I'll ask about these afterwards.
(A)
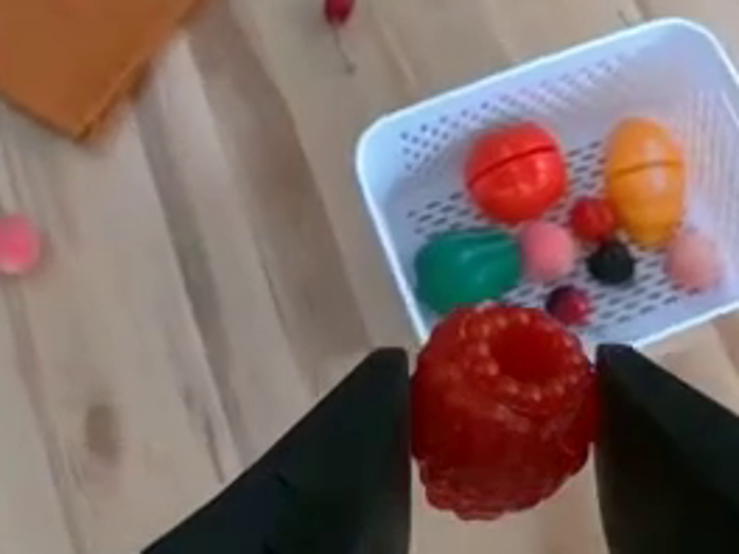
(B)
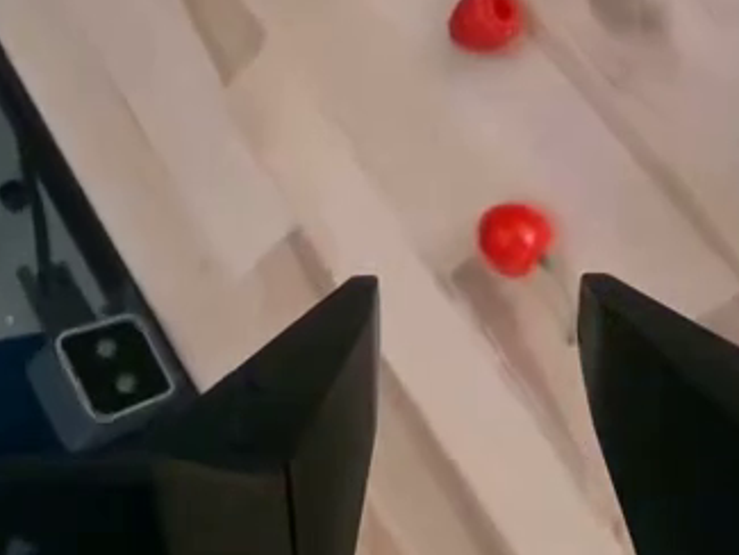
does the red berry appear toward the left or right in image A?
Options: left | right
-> right
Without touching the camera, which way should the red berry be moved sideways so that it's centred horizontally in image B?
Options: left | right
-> left
